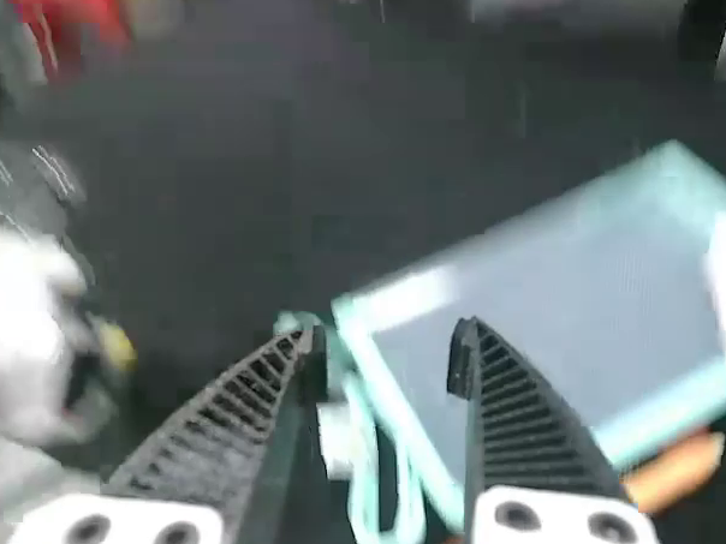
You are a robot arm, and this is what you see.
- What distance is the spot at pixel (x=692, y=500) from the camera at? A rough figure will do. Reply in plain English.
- Roughly 24 cm from the viewpoint.
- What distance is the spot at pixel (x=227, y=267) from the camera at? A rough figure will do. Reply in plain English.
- Roughly 38 cm from the viewpoint.
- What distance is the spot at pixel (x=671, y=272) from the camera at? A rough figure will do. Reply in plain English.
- Roughly 31 cm from the viewpoint.
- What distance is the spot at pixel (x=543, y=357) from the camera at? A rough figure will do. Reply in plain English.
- Roughly 29 cm from the viewpoint.
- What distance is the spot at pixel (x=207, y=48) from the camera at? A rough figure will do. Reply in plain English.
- Roughly 57 cm from the viewpoint.
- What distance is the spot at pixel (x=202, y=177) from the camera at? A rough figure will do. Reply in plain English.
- Roughly 45 cm from the viewpoint.
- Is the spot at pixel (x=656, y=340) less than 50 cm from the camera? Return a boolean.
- true
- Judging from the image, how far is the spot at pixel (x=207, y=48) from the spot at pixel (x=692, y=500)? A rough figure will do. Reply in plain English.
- About 57 cm.
